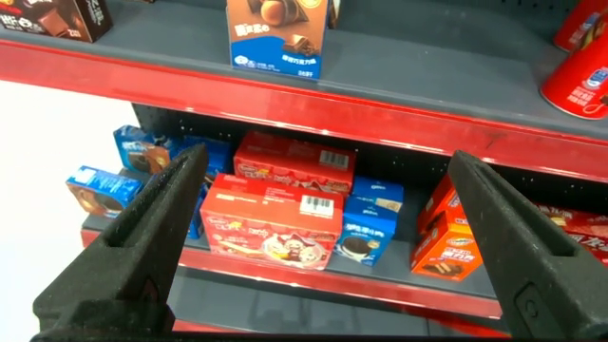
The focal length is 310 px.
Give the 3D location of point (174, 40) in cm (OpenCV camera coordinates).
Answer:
(-14.1, -14.5, 33.6)

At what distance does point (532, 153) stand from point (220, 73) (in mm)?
323

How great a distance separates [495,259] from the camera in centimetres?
9.5

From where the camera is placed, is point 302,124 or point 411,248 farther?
point 411,248

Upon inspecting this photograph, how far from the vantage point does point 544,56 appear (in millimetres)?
403

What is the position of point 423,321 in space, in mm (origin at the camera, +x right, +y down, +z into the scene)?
(351, 435, 909)

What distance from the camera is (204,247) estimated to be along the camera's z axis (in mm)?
621

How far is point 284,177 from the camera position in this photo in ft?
1.961

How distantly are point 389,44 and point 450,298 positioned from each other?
1.673 ft

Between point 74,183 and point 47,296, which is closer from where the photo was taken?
point 47,296

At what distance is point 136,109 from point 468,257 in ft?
2.492

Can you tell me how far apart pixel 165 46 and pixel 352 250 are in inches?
18.47

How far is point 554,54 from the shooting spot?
0.410 meters

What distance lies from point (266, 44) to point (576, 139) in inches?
12.37

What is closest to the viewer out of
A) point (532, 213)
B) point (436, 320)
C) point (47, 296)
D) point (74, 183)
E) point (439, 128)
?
point (47, 296)

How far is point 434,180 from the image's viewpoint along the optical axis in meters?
0.782

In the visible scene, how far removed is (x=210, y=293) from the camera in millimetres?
889

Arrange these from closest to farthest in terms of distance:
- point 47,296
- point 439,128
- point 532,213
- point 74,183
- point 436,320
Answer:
point 47,296
point 532,213
point 439,128
point 74,183
point 436,320

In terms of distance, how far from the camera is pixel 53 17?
31.5 centimetres

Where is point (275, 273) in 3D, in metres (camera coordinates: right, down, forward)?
(-0.058, 0.197, 0.619)

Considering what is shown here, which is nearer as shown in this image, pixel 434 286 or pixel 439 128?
pixel 439 128

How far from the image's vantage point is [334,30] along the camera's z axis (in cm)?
38.9

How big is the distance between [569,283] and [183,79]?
1.070ft
